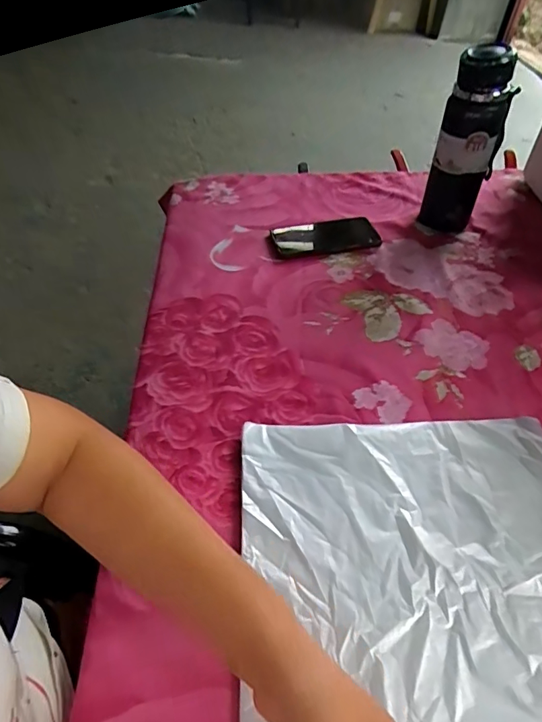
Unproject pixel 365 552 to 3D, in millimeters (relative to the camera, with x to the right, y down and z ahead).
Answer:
(82, 166, 401)

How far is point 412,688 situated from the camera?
1.099 ft

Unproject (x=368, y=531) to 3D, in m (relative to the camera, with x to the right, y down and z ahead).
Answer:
(0.087, 0.152, 0.414)

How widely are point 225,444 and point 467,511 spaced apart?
239 millimetres

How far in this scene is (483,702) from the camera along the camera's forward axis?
33.0cm

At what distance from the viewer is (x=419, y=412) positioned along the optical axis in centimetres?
50.8

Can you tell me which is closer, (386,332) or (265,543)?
(265,543)

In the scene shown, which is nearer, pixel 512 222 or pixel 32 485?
pixel 32 485

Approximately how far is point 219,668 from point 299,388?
27.7cm

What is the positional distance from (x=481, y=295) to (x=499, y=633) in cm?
41.4

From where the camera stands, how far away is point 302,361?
1.806ft

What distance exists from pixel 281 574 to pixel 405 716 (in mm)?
127

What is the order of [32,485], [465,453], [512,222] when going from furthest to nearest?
[512,222], [465,453], [32,485]

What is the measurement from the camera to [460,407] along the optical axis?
51.2 centimetres

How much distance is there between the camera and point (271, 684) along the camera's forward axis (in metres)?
0.26

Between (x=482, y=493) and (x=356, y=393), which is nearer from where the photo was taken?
(x=482, y=493)

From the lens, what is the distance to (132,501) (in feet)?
0.95

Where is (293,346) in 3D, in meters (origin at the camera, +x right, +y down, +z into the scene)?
(0.027, -0.018, 0.562)

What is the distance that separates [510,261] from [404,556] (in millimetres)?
476

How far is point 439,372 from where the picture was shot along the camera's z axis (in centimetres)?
54.2

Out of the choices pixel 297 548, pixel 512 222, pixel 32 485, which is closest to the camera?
pixel 32 485

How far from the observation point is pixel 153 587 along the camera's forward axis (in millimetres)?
297

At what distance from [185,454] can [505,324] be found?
0.43 meters
